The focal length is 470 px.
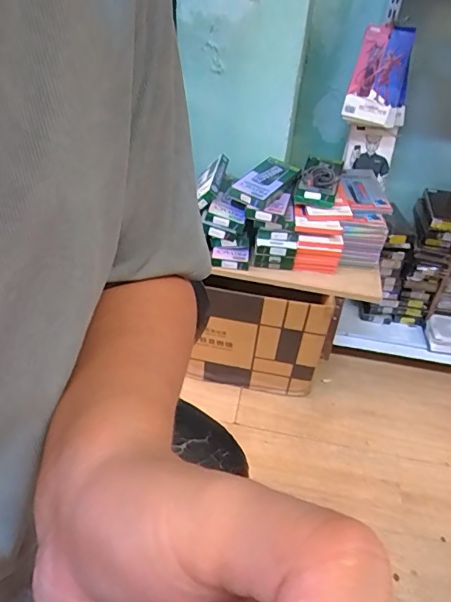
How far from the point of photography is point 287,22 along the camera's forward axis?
1035mm

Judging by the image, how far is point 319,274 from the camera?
1063 millimetres

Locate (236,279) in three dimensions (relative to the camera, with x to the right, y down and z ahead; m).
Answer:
(0.024, -0.050, 1.072)

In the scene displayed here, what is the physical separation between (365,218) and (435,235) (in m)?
0.227

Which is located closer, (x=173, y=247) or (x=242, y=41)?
(x=173, y=247)

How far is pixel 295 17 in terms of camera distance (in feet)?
3.356

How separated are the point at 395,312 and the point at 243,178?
60.2 cm

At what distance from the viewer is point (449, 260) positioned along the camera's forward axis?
1.165 metres

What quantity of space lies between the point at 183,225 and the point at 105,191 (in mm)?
101

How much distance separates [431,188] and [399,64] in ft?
1.135

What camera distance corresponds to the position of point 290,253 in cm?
103.8

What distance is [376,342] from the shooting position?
1266 millimetres

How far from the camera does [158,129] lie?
27.0 centimetres

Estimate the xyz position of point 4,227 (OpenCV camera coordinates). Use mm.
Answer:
(-96, -32, 203)

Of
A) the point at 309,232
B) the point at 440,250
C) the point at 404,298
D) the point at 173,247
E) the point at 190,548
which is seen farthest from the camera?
the point at 404,298

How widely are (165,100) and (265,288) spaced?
80.3 cm

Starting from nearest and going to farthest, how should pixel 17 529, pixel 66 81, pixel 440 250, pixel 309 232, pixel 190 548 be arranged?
pixel 190 548 < pixel 66 81 < pixel 17 529 < pixel 309 232 < pixel 440 250

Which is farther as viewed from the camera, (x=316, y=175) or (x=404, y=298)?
(x=404, y=298)

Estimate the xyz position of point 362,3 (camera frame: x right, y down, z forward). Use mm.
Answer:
(343, -740, 1161)

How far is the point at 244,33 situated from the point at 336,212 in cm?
45.8

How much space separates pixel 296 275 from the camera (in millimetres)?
1072

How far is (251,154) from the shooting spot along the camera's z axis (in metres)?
1.126

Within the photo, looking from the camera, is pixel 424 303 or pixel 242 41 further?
pixel 424 303
